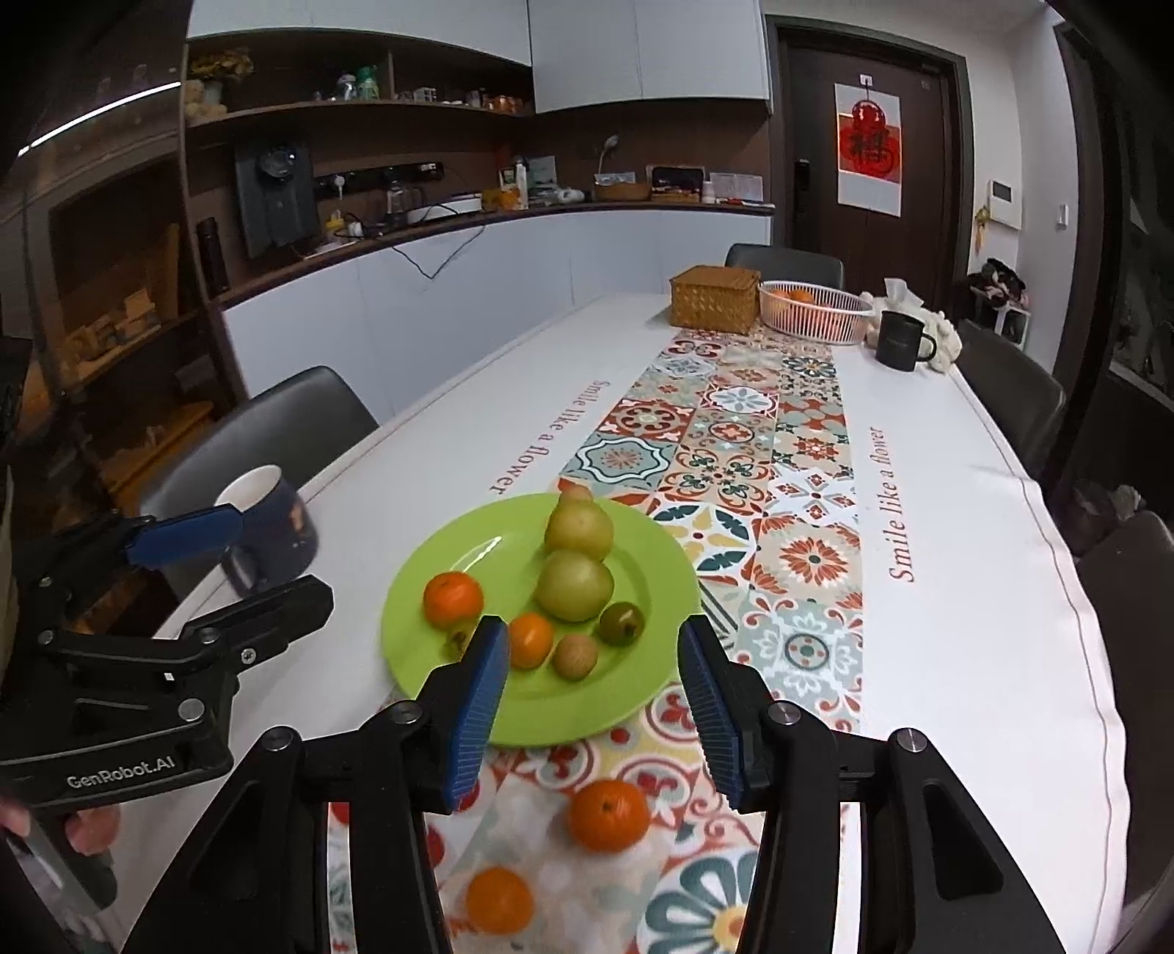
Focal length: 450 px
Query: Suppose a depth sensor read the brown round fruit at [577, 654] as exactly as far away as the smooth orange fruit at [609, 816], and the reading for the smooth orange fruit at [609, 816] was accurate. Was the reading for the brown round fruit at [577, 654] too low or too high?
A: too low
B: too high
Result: A
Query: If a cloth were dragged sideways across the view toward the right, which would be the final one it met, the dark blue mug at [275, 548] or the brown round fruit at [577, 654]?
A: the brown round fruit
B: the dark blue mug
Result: A
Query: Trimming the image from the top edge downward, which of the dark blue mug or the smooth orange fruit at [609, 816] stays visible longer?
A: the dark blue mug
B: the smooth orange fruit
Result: B
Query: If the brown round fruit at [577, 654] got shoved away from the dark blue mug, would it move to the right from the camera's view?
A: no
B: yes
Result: B
